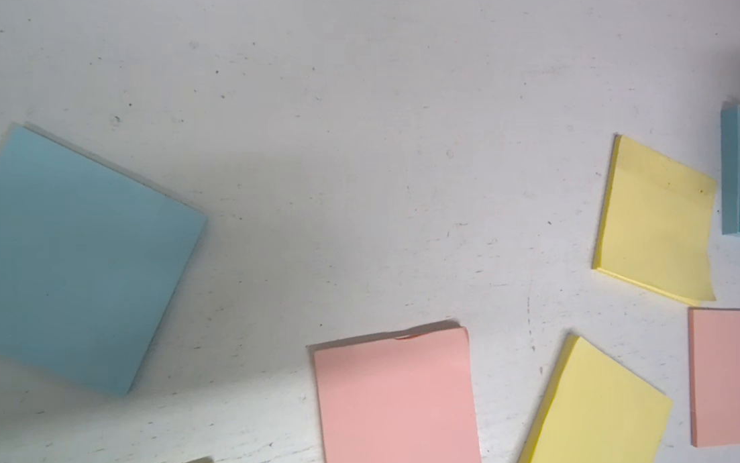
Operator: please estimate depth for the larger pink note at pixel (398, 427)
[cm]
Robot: 20.4cm
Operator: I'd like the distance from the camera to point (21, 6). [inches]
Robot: 7.6in
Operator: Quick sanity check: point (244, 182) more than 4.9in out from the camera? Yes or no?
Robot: yes
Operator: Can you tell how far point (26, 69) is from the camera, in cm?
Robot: 18.9cm
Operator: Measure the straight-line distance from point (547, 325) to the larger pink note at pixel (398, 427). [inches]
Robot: 3.9in
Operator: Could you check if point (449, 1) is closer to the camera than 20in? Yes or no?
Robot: yes
